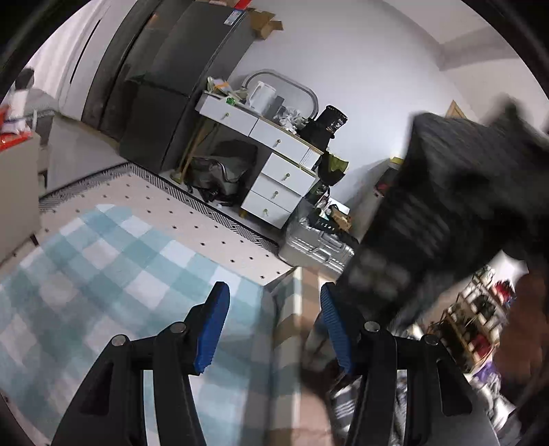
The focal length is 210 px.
**Question:** Report the depth value at the point at (128, 116). No need to be exact. Spell it out.
**Answer:** forty-one inches

**Question:** Could you estimate how far the point at (148, 204) is from the camera? No need to be exact. Spell it out.
**Answer:** forty-three inches

**Question:** Camera distance of the point at (285, 208)? No need to be exact. Spell it out.
**Answer:** fifty-five inches

